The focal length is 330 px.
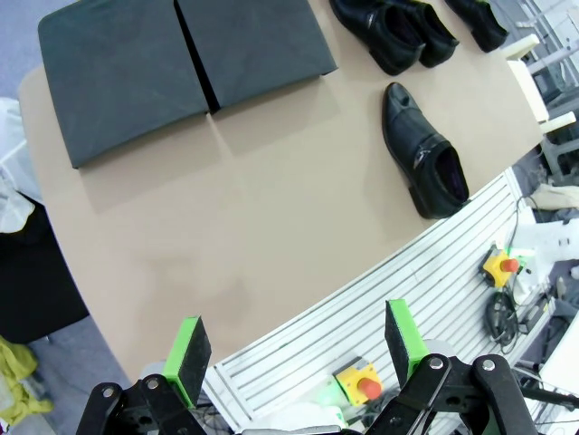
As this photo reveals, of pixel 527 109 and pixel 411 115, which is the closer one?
pixel 411 115

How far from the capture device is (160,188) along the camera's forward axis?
1.527 ft

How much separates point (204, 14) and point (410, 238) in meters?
0.518

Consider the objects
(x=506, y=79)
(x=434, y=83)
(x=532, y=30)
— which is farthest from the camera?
(x=532, y=30)

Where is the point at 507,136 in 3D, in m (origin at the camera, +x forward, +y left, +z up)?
(0.708, -0.557, 0.227)

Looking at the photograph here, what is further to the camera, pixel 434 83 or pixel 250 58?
pixel 434 83

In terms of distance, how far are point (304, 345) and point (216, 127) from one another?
45.4cm

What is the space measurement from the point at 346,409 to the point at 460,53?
904 mm

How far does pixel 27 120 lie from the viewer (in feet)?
1.325

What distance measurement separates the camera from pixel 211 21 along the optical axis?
0.418m

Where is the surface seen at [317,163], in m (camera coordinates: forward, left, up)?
(0.542, -0.039, 0.100)

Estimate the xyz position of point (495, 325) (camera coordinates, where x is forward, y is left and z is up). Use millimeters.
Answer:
(760, -560, -283)

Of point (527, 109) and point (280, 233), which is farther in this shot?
point (527, 109)

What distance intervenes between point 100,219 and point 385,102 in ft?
1.739

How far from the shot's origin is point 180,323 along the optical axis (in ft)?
1.483

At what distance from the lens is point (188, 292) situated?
0.461 meters

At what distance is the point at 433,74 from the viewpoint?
0.652m

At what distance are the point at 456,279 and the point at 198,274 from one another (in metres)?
0.642

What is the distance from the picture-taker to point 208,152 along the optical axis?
492 millimetres

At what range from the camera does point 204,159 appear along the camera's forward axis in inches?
19.27

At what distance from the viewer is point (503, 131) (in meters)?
0.707

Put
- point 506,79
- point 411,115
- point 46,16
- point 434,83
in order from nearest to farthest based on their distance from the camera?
point 46,16, point 411,115, point 434,83, point 506,79

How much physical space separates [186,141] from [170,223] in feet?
0.425
